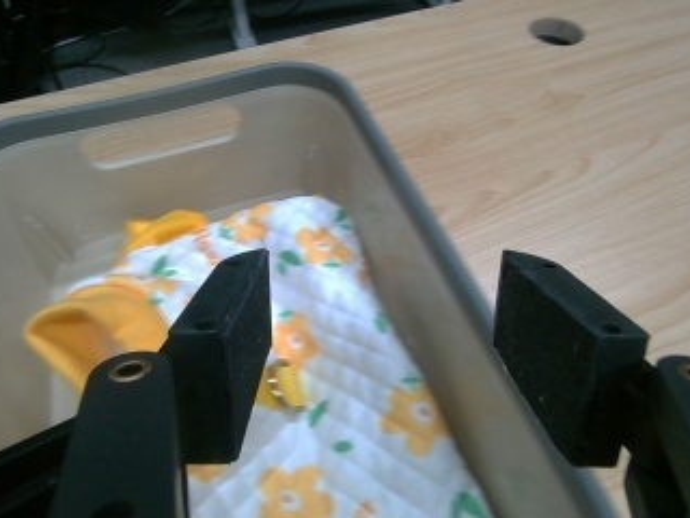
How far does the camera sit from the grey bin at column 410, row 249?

8 inches

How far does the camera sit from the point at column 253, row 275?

4 inches

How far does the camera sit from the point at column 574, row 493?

5 inches

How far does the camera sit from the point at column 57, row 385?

9 inches

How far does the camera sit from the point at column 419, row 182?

12 inches

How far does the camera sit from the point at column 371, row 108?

14 inches

